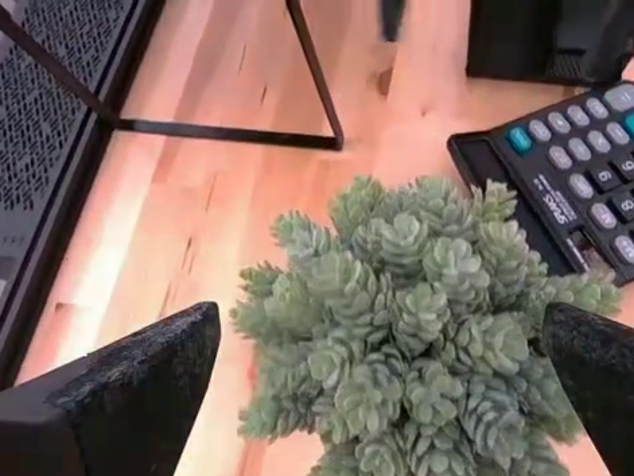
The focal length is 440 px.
[request] how much distance between gripper fingers and the plant
I need it in m. Tell me briefly.
[reply] 0.028 metres.
